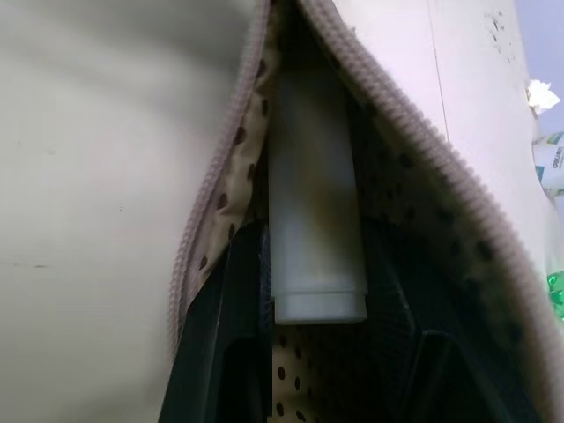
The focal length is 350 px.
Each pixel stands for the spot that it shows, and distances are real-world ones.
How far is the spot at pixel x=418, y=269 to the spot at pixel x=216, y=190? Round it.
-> 5 cm
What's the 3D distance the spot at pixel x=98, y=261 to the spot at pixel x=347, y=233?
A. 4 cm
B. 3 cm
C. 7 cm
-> C. 7 cm
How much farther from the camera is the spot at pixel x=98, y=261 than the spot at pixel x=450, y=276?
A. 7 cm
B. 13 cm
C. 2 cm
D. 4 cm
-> C. 2 cm
